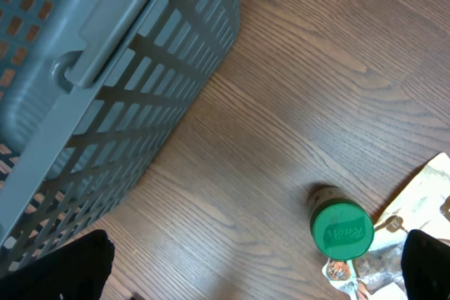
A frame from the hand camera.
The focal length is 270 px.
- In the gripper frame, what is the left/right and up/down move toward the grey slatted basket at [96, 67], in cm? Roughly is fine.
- 7 centimeters to the left; 5 centimeters up
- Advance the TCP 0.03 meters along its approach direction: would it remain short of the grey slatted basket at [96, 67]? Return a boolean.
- true
